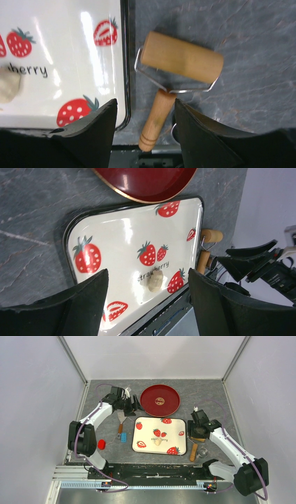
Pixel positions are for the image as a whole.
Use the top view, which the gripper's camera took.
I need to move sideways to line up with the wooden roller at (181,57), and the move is 4.0 cm to the right.
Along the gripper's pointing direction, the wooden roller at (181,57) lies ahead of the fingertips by 5.1 cm.
